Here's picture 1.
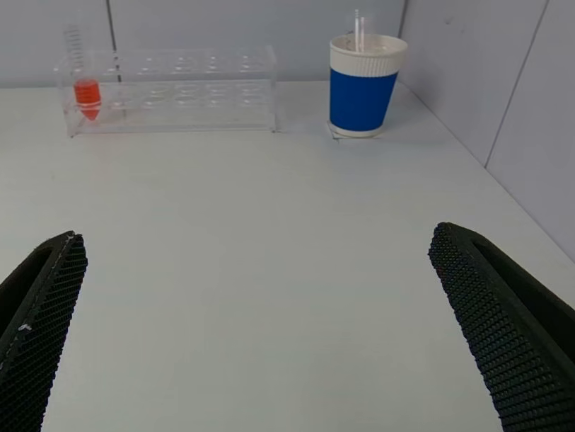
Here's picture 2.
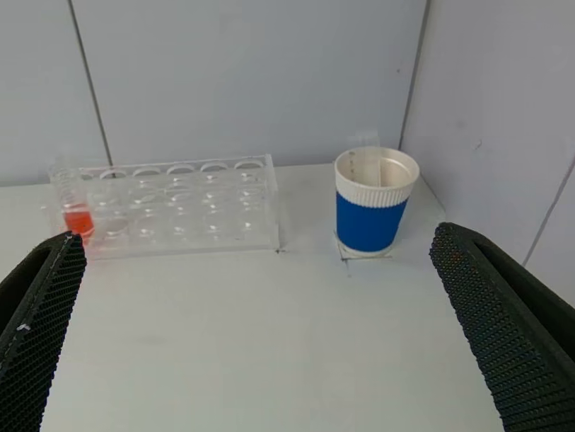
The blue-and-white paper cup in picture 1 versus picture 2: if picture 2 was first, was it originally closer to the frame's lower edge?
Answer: Yes.
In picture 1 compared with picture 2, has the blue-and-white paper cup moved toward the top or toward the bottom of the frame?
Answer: Toward the top.
